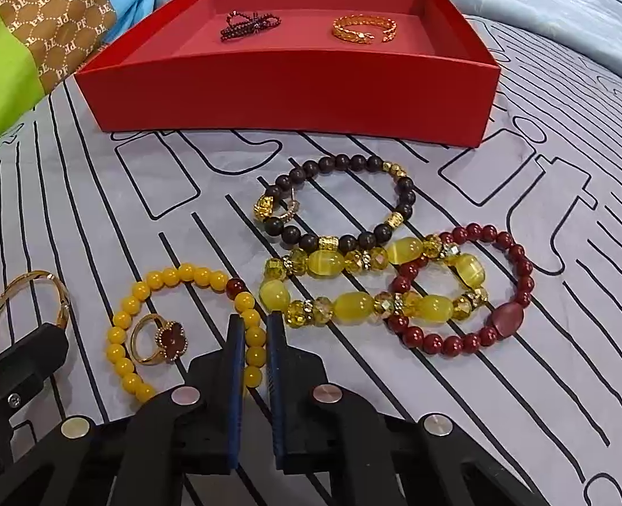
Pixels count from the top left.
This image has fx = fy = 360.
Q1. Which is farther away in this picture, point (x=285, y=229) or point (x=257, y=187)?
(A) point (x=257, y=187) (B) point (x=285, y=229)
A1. (A) point (x=257, y=187)

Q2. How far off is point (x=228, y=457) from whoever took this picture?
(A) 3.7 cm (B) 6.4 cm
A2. (B) 6.4 cm

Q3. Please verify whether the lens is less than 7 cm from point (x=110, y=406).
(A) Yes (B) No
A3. (B) No

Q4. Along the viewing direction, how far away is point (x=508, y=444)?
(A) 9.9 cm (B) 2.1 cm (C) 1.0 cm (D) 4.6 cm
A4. (A) 9.9 cm

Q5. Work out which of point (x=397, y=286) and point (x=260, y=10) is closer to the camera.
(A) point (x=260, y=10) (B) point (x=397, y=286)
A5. (B) point (x=397, y=286)

